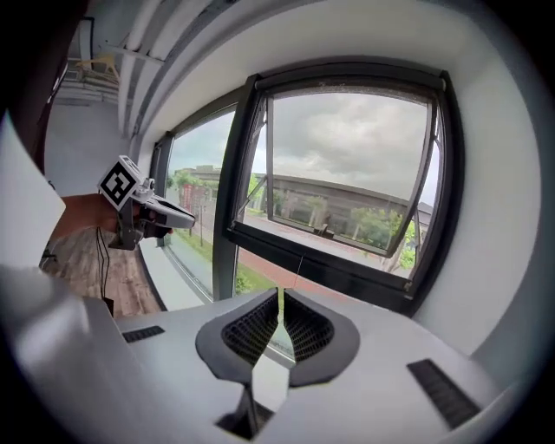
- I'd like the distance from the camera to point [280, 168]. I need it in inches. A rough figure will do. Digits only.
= 28
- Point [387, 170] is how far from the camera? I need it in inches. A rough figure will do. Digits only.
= 18
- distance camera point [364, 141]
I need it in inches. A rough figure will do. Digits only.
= 18
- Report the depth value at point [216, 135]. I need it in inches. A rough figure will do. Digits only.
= 33
